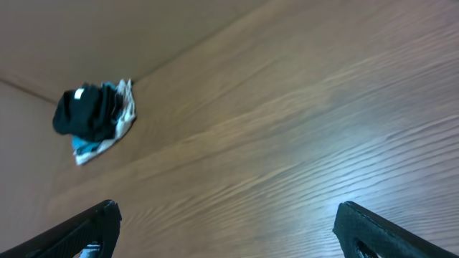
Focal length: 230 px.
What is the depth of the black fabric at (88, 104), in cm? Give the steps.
True span ≈ 18.3 cm
Opposite edges: (80, 137), (94, 86)
Span in the image = √((94 - 80)² + (137 - 86)²) = 53 px
Distance = focal length × true span / span in the image = 230 × 18.3 / 53 = 79.4 cm
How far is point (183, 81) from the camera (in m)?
0.768
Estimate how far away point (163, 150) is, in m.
0.668
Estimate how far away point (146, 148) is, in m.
0.714
